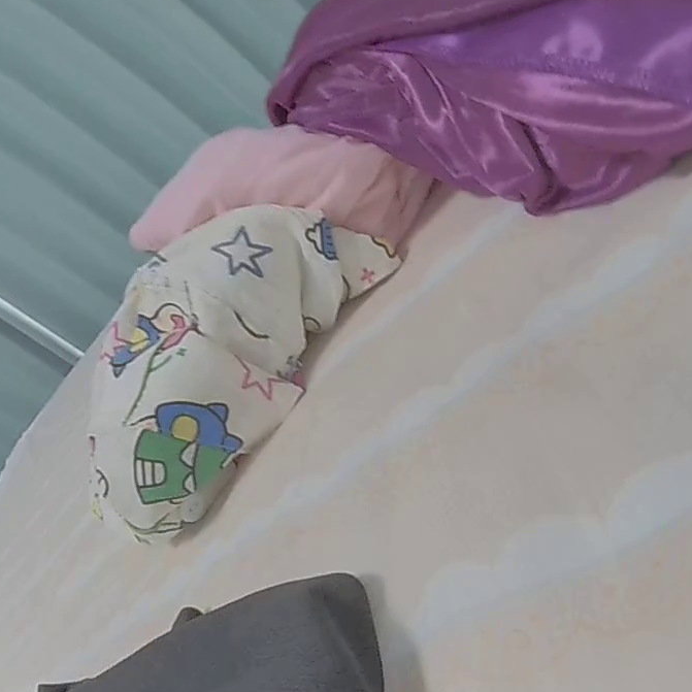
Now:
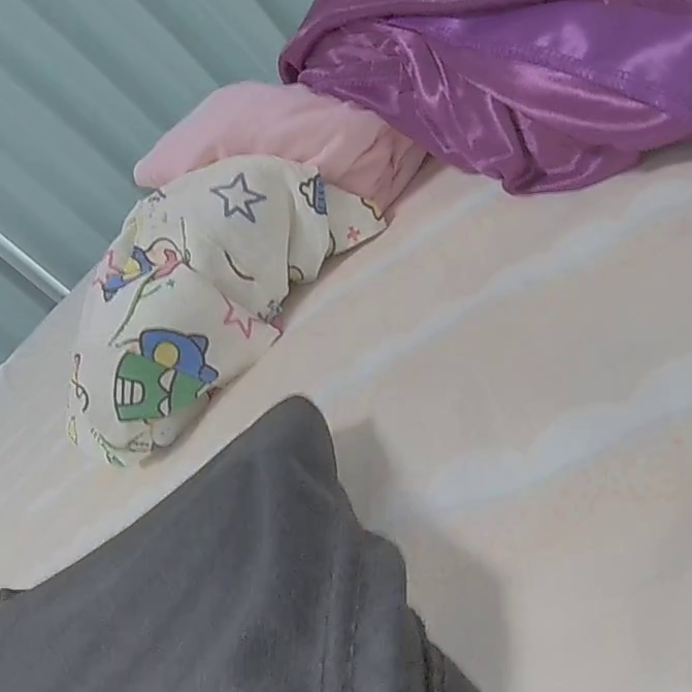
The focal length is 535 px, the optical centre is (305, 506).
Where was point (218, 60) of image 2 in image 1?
[205, 110]
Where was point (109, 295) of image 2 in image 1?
[119, 370]
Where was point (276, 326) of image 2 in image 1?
[298, 383]
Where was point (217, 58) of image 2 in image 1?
[203, 108]
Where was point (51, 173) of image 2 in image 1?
[53, 241]
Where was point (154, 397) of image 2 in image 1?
[176, 475]
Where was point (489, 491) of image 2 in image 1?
[567, 567]
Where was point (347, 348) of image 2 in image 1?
[378, 404]
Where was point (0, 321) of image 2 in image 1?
[18, 389]
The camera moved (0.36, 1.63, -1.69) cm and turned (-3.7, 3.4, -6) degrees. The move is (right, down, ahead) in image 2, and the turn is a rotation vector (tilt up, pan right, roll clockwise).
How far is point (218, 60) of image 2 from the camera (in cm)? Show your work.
In image 1: (205, 110)
Lens distortion: too large to triangulate
Estimated depth: about 113.4 cm
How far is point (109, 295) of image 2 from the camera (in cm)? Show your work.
In image 1: (119, 370)
Lens distortion: too large to triangulate
Estimated depth: about 26.6 cm
